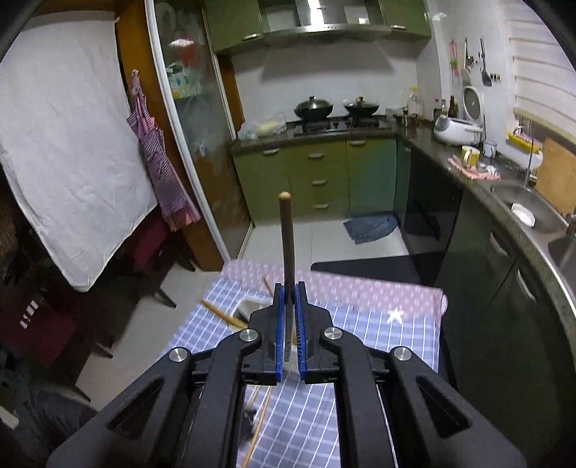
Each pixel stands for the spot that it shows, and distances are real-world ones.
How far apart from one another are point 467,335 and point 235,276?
985 millimetres

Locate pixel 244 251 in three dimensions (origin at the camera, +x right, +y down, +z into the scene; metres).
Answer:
(-0.372, 0.144, 1.876)

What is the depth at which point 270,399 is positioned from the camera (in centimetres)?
34.1

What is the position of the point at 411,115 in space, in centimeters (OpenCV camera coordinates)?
(101.7, -97.9, 145.9)

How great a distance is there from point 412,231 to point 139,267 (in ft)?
6.16

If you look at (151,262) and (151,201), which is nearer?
(151,201)

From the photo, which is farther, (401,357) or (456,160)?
(456,160)

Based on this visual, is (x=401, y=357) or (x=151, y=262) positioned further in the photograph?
(x=151, y=262)

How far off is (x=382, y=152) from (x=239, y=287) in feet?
4.81

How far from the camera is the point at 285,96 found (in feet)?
5.88

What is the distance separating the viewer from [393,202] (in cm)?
178.3

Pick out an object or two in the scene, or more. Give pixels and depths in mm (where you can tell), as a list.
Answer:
- striped apron (160, 161): 1062 mm
- holder (248, 306)
- sink (524, 201)

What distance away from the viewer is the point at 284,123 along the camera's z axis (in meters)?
1.76

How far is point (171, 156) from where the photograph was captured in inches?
44.79

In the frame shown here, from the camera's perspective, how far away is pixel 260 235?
2019mm

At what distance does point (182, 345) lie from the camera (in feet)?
1.51

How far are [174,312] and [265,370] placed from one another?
1701 mm

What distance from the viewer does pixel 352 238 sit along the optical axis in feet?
5.83
